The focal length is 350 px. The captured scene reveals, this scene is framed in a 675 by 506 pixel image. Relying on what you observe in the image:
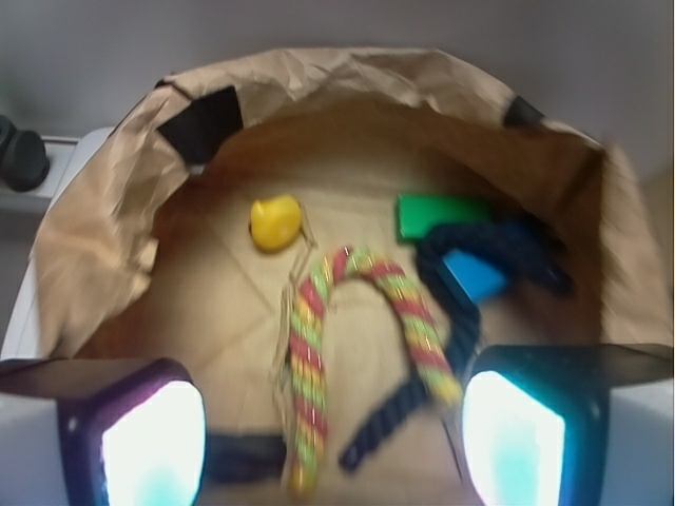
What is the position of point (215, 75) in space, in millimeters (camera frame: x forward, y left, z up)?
(145, 45, 78)

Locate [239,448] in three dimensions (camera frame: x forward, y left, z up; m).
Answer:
(0.180, 0.043, -0.101)

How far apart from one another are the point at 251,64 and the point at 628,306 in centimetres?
18.9

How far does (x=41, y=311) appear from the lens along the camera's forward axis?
0.116 metres

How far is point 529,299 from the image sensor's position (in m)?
0.219

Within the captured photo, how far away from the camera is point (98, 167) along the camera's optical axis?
5.24 inches

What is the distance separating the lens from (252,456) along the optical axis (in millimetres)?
179

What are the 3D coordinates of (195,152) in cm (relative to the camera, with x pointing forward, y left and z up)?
(15.2, 5.5, 4.7)

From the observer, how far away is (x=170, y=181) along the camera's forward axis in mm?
151

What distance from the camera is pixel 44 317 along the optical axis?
0.376 ft

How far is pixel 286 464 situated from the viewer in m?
0.178

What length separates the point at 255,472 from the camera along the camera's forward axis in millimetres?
177

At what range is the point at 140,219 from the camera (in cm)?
14.3
